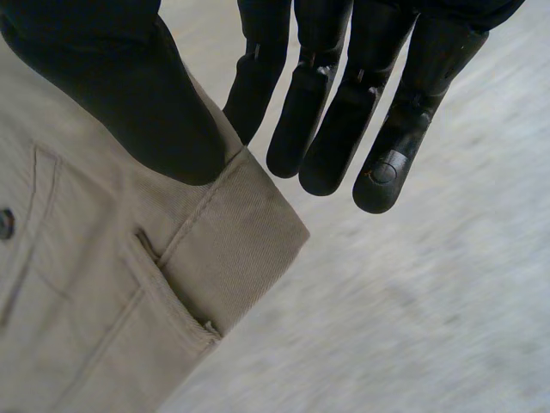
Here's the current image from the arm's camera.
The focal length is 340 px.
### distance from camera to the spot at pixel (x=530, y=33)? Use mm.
Around 600 millimeters.

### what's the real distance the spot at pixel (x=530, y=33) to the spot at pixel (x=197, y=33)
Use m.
Looks like 0.604 meters.

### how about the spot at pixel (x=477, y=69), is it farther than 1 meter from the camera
nope

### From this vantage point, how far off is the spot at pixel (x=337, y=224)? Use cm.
52.1 centimeters, roughly.

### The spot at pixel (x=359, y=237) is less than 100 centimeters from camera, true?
yep

